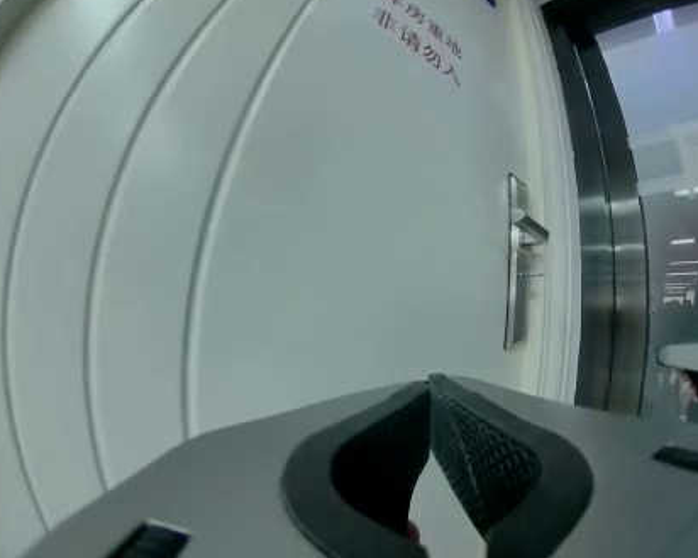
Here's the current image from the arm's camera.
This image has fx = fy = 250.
Query: How far is the point at column 385, row 328 away from the point at column 588, row 116? Give it in metres.
Result: 1.024 m.
Query: please estimate depth for the point at column 465, row 82
Give it in metres.
Result: 0.343 m.
Query: What's the distance to the point at column 483, row 445 from the camera position? Give it in metres.
Result: 0.068 m.
Query: Of the two, the point at column 385, row 328 and the point at column 644, row 290, which one is farther back?
Result: The point at column 644, row 290.
